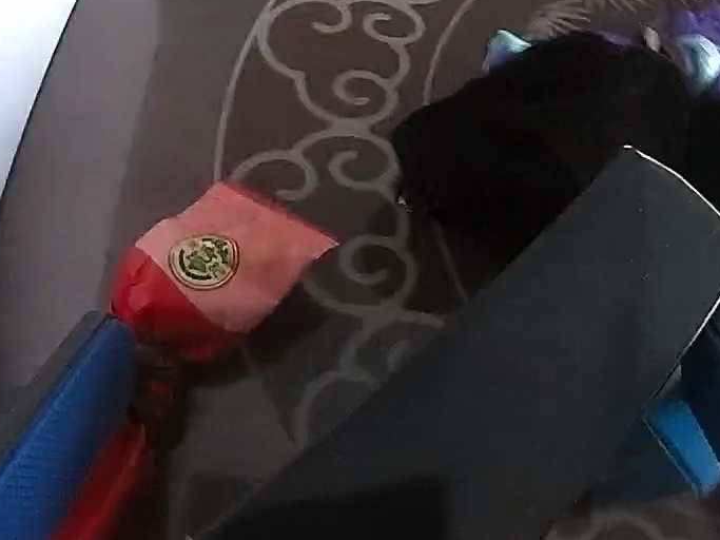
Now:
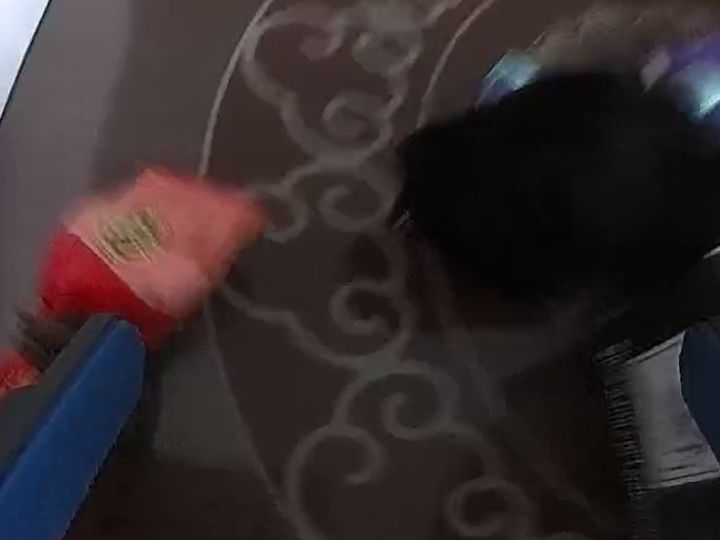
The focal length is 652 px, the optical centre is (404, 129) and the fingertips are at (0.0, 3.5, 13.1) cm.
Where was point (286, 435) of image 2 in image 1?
[295, 382]
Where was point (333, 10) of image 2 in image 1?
out of view
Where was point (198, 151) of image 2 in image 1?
[215, 127]
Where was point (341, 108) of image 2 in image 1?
[351, 79]
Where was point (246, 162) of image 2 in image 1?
[259, 134]
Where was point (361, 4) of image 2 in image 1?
out of view
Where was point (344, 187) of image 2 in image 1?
[352, 150]
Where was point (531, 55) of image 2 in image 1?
[533, 25]
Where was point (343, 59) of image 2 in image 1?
[353, 34]
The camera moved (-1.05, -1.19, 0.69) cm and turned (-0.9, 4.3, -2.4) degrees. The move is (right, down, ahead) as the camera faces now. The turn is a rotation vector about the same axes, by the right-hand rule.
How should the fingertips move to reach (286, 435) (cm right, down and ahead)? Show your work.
Same point in image 1: (295, 382)
Lens distortion: too large to triangulate
Depth by eye ≈ 12.4 cm
Right of the camera ≈ -2.5 cm
Down from the camera ≈ 6.4 cm
From the fingertips = (right, down, depth) - fingertips = (-2.5, 6.4, 12.4) - (0.0, 3.5, 13.1) = (-2.5, 2.9, -0.7) cm
Between the fingers? no
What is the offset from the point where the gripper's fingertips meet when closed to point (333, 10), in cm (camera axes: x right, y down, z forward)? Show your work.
Same point in image 1: out of view, so can't triangulate
Depth by eye ≈ 19.1 cm
Right of the camera = (x - centre x) × depth / focal length = (333 - 404) × 19.1 / 652 = -2.1 cm
Down from the camera = (y - centre y) × depth / focal length = (10 - 129) × 19.1 / 652 = -3.5 cm
From the fingertips = (right, down, depth) - fingertips = (-2.1, -3.5, 19.1) - (0.0, 3.5, 13.1) = (-2.1, -7.0, 6.0) cm
Between the fingers? no
